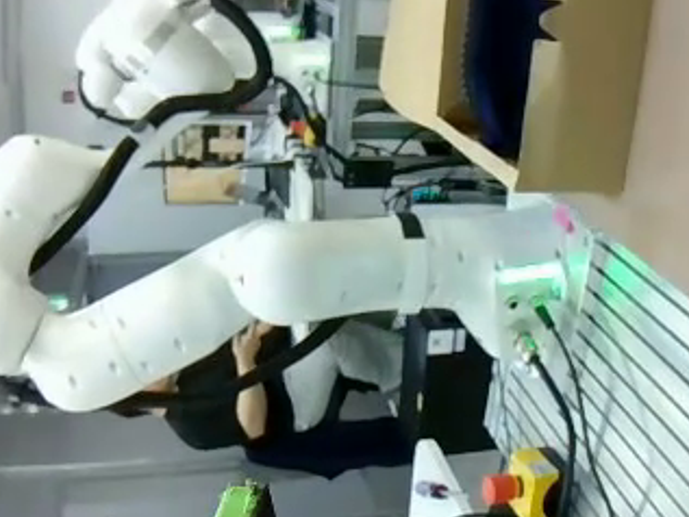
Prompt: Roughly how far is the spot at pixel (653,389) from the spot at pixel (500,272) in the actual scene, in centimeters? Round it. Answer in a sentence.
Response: The segment joining the spot at pixel (653,389) and the spot at pixel (500,272) has a length of 23 centimeters.

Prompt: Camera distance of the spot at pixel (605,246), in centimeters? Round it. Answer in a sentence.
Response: The camera is separated from the spot at pixel (605,246) by 83 centimeters.

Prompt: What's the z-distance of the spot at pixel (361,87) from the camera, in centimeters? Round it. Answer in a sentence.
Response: The depth of the spot at pixel (361,87) is 239 centimeters.

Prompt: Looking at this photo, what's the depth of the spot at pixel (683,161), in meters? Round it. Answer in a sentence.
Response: Seen from the camera, the spot at pixel (683,161) lies at a depth of 0.47 meters.

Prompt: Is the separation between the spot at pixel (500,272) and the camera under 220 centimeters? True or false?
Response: true

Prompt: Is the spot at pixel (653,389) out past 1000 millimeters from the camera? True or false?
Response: false

